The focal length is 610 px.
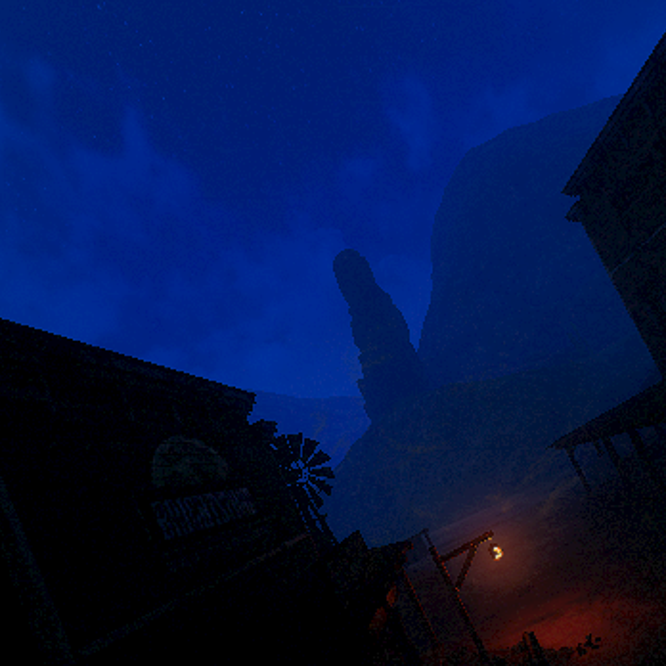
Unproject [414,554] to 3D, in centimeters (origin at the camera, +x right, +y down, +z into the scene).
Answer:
(441, 1195, 3140)

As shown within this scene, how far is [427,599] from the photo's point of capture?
69.9 feet

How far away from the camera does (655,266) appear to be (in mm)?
20675

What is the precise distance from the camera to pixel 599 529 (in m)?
22.3

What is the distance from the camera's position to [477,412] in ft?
203

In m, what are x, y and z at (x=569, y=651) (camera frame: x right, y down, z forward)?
(5.39, 7.34, 12.62)

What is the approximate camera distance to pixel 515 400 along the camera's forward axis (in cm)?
5844

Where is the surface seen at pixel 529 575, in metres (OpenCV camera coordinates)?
(7.26, 9.04, 20.96)

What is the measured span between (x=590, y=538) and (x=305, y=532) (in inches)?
487

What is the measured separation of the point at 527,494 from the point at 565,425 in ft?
40.9

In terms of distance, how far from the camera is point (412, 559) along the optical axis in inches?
1231

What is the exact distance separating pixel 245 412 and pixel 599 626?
10165 millimetres

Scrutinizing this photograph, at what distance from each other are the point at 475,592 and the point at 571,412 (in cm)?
3674

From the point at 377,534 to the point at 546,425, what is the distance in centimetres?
2368

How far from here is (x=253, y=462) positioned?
14.9m

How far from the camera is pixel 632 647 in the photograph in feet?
36.7

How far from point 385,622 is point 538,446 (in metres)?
47.0

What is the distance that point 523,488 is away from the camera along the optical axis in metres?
49.6
